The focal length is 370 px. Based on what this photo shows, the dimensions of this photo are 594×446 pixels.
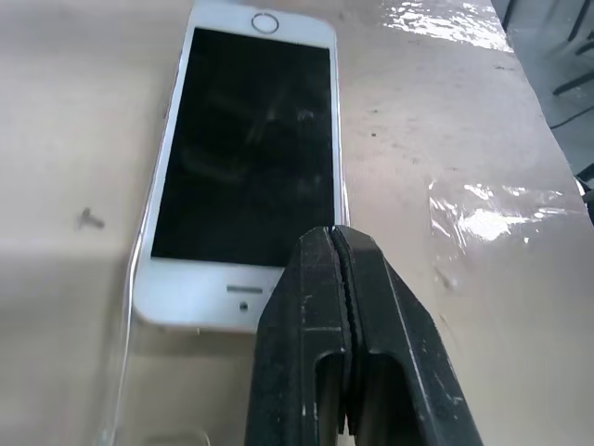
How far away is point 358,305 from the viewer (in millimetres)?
64

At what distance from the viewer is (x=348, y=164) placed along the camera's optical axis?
0.132m

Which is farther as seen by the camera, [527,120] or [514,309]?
[527,120]

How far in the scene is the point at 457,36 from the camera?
19.1 centimetres

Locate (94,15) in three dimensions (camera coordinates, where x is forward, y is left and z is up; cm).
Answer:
(14.9, 8.4, 8.7)

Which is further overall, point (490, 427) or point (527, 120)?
point (527, 120)

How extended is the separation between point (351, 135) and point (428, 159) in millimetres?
31

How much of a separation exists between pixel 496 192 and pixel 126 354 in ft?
0.441

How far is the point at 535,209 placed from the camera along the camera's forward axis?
5.36 inches

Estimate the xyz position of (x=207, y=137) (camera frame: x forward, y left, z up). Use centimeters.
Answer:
(11.6, 2.8, 2.8)

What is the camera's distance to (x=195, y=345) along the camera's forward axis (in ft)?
0.302

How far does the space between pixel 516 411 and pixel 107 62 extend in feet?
0.577

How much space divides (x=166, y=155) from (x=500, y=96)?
15.3cm

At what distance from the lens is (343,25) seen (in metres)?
0.177

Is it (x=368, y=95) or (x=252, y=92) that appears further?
(x=368, y=95)

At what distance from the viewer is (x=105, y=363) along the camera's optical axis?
87mm

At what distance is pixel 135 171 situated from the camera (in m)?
0.115

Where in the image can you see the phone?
[246,150]
